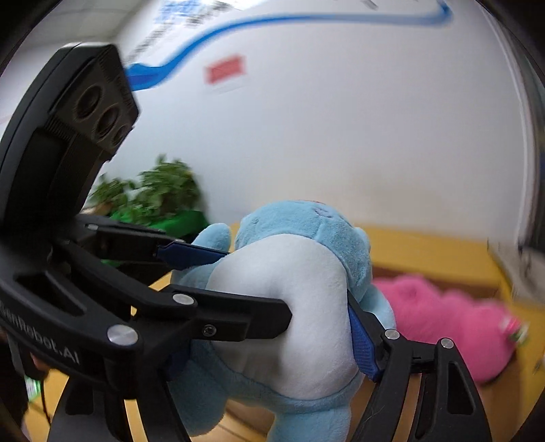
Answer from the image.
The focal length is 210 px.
The depth of pixel (421, 214) is sixty-five centimetres.
Between pixel (265, 70) and pixel (182, 113), the greater distance from the camera belongs to pixel (182, 113).
In the real scene, pixel (254, 253) and pixel (182, 113) are separated by one hundred twenty-two centimetres, point to point.
The vector from pixel (309, 330) to pixel (358, 118) has a length of seventy-eight centimetres.
